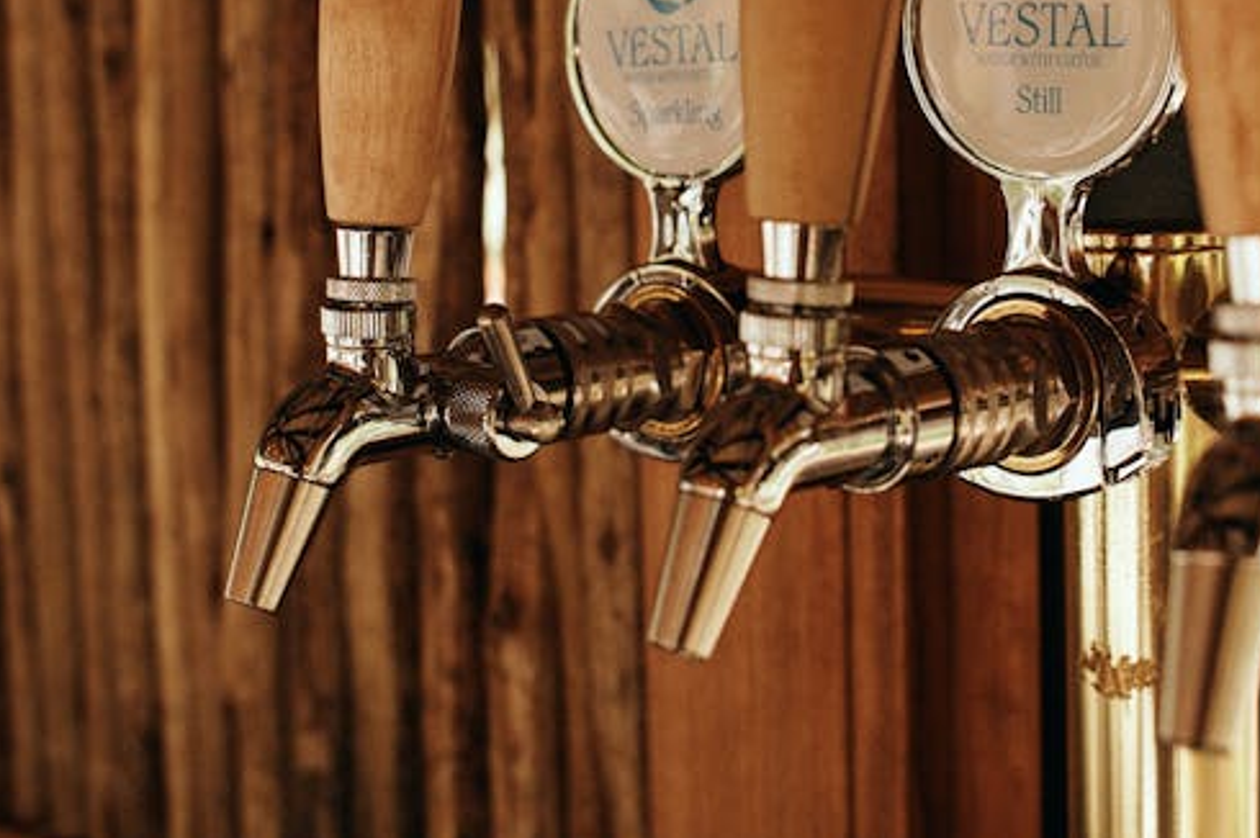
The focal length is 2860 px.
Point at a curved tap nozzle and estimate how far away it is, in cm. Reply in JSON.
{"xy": [461, 415], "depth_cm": 71.7}
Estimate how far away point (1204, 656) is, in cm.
55.3
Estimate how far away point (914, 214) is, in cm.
94.9
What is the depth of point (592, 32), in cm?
84.0
